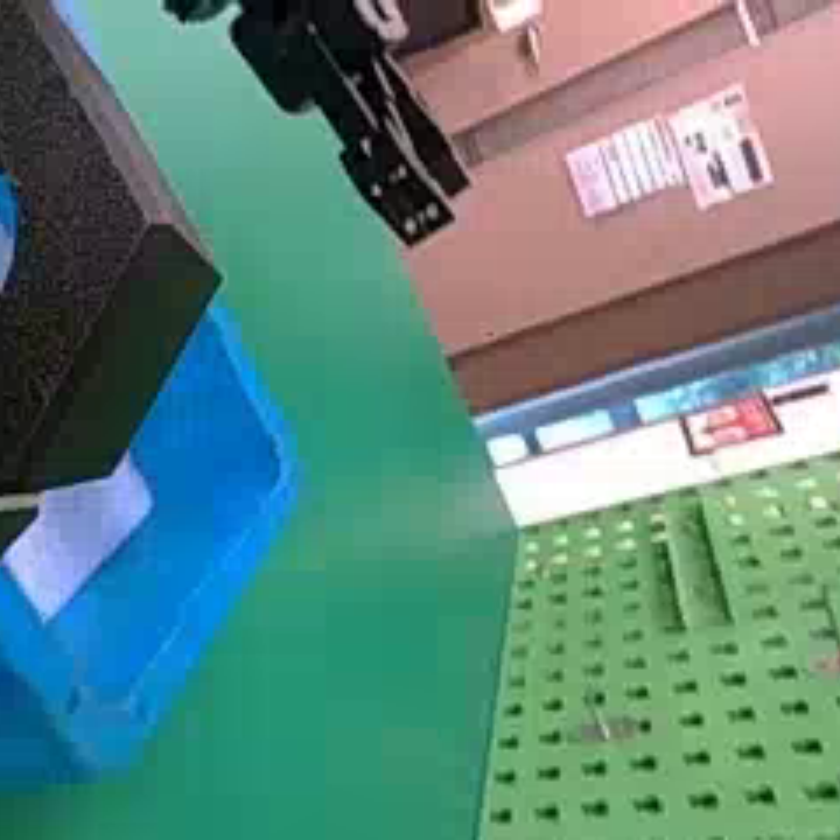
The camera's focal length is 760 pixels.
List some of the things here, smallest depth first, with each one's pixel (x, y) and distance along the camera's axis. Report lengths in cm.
white paper: [75, 530]; 41.4 cm
metal pegboard hook: [600, 729]; 84.2 cm
red sign: [719, 428]; 153.8 cm
white paper: [722, 152]; 243.4 cm
white paper: [666, 148]; 249.0 cm
white paper: [589, 176]; 258.8 cm

